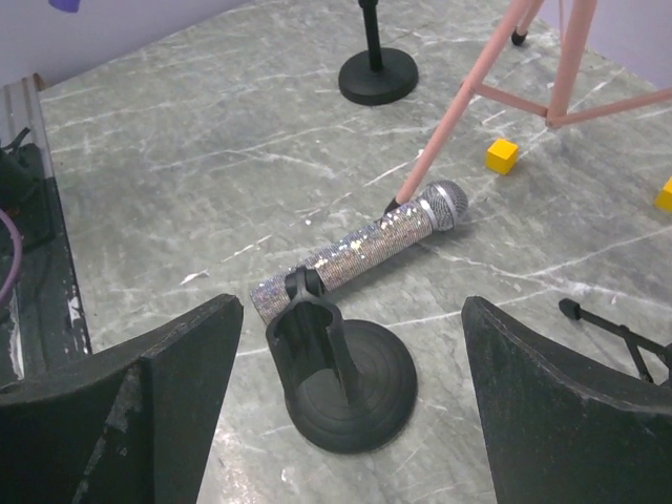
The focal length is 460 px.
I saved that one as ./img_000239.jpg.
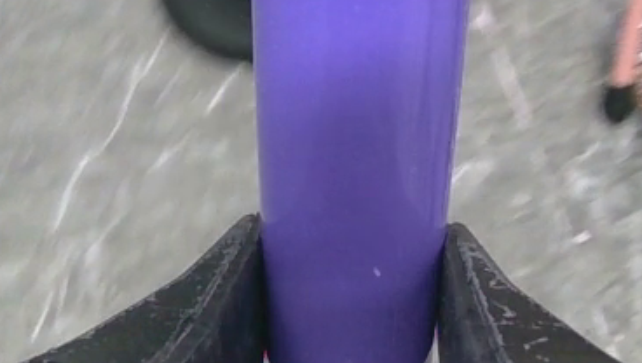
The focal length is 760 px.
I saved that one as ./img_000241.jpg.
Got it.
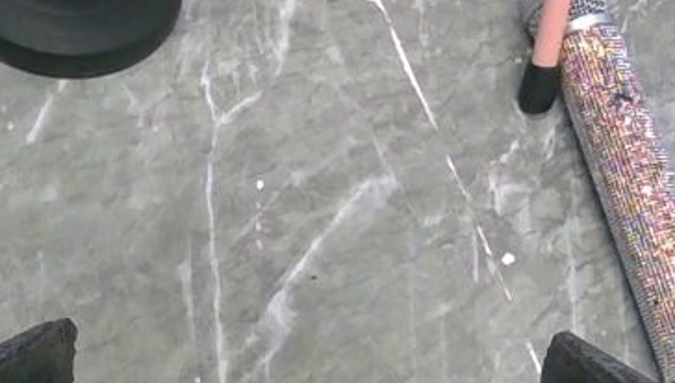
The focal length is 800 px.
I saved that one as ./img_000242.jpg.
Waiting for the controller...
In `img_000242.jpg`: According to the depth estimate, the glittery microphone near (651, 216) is 39 centimetres from the camera.
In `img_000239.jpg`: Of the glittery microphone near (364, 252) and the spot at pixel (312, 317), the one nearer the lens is the spot at pixel (312, 317).
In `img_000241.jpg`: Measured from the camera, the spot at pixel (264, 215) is 13 centimetres away.
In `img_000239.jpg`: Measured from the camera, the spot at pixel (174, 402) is 11 centimetres away.
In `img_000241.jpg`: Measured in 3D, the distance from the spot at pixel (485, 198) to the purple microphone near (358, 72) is 35 centimetres.
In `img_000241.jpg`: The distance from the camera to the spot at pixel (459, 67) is 11 centimetres.
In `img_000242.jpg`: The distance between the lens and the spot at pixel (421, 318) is 37 centimetres.
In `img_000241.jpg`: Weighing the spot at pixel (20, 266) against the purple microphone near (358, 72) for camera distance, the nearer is the purple microphone near (358, 72).
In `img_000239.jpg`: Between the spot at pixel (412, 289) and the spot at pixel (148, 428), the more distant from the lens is the spot at pixel (412, 289).
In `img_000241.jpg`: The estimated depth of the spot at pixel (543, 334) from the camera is 9 centimetres.
